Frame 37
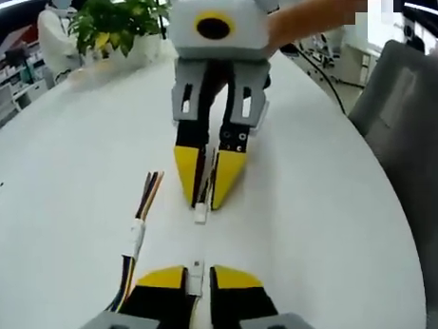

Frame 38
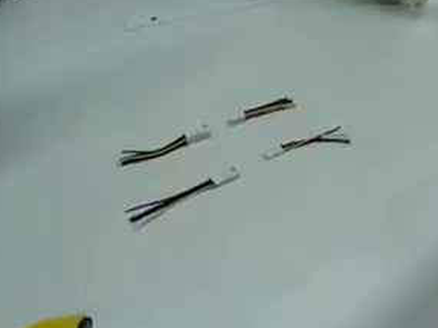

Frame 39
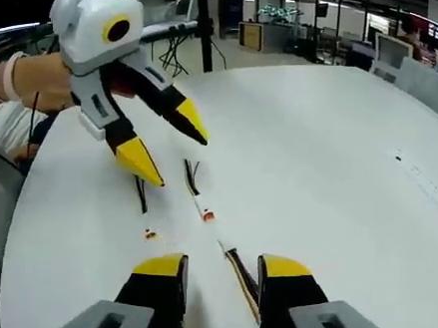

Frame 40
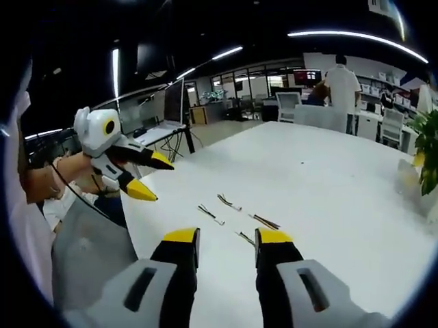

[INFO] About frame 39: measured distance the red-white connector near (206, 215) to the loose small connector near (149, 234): 5.9cm
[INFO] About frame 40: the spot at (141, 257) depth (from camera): 24.0cm
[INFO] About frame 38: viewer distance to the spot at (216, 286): 21.8cm
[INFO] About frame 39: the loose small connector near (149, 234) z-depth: 18.6cm
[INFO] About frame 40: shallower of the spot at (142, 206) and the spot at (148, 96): The spot at (142, 206)
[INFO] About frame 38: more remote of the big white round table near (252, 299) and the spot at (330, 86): The spot at (330, 86)
